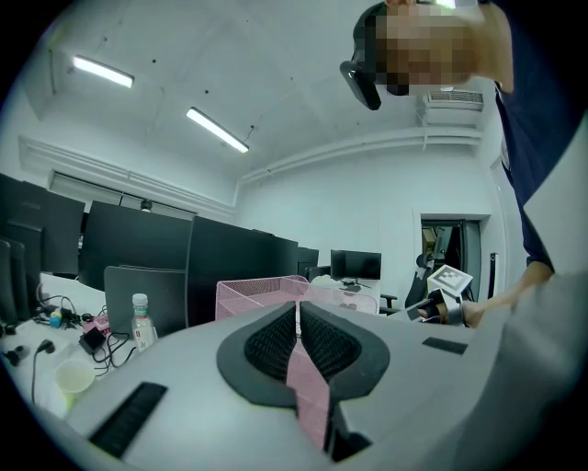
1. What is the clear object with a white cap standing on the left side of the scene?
It is a plastic bottle.
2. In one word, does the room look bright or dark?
Bright
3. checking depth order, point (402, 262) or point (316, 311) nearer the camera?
point (316, 311)
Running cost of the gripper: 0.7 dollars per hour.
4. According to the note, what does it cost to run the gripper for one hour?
It costs 0.7 dollars per hour.
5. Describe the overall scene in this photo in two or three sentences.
A wide-angle camera looks across a white work surface in a bright room with white walls, with dark gripper fingers in the foreground. A pink mesh basket sits ahead, while cables and monitors are off to the left and in the background. A person in a dark top leans in from the right, with their face pixelated.
